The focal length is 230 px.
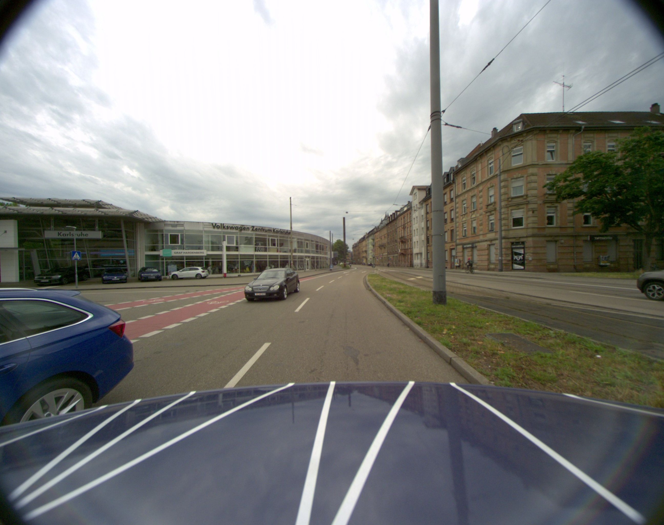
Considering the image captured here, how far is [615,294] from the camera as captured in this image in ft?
35.2

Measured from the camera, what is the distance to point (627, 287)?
1333 cm

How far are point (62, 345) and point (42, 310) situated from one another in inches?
15.7

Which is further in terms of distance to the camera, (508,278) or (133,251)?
(133,251)

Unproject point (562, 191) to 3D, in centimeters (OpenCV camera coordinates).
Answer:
(2002, -639, 2033)

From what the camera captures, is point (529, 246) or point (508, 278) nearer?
point (508, 278)

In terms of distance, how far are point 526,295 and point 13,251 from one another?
4205 centimetres

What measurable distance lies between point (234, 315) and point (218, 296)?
21.0 ft

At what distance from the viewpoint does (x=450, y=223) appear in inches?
1542

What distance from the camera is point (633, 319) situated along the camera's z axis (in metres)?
6.14

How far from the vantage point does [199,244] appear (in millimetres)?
35602

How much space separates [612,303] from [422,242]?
145ft

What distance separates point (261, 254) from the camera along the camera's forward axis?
116 feet

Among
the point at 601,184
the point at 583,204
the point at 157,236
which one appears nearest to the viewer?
the point at 601,184

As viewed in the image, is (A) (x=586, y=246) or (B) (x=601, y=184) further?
(A) (x=586, y=246)

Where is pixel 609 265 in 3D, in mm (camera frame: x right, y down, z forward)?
(30137, 17, 25453)

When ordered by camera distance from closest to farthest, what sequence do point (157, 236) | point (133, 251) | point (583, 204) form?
point (583, 204) < point (133, 251) < point (157, 236)

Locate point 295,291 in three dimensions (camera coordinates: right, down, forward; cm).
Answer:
(-216, 148, 1318)

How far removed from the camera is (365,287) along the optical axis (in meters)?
15.3

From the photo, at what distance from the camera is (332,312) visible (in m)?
7.82

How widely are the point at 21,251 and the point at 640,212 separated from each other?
59.7 meters

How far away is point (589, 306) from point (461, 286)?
263 inches

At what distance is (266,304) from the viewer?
9899 mm
